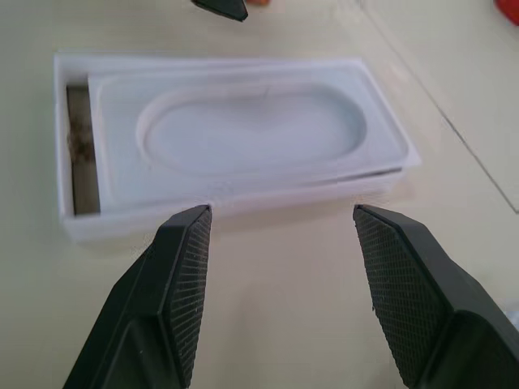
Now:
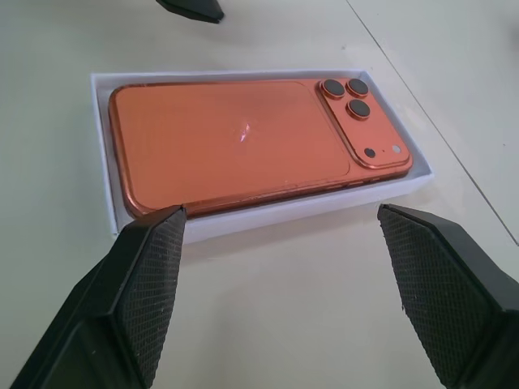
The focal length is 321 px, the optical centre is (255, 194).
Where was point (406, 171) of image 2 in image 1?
moved
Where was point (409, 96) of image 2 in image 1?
[393, 55]
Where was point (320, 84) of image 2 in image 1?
moved
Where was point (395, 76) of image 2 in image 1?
[379, 37]
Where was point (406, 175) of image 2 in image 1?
moved
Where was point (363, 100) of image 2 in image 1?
moved
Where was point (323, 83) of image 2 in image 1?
moved
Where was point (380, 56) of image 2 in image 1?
[366, 19]
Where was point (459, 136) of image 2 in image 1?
[439, 90]
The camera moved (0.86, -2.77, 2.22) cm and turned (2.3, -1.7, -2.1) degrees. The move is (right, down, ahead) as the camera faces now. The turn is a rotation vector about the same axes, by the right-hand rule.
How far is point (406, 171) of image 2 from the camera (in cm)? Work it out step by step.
Match in image 1: it moved, so can't triangulate
Depth by eye ≈ 19.7 cm
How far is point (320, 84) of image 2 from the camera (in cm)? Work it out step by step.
Match in image 1: it moved, so can't triangulate
Depth by eye ≈ 21.2 cm
